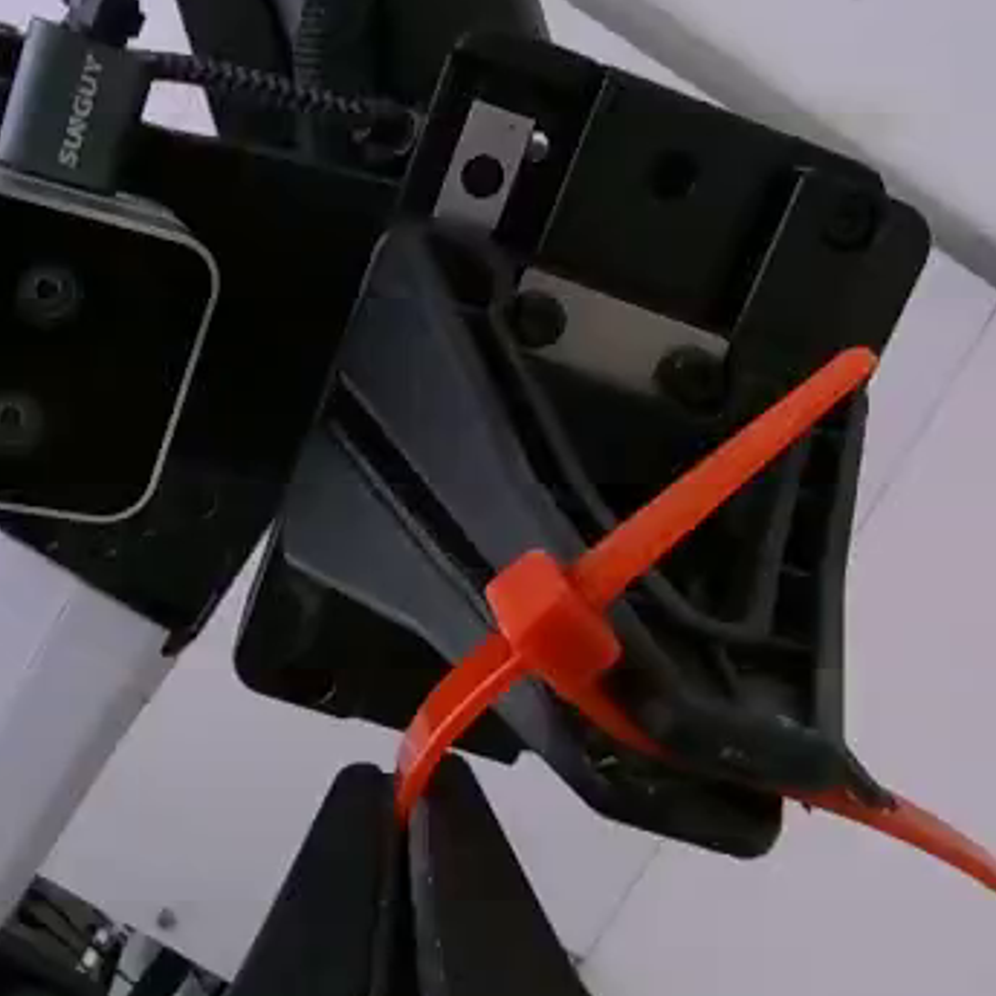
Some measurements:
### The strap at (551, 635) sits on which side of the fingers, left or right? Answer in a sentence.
In the photo, the strap at (551, 635) is found to the right of the gripper.

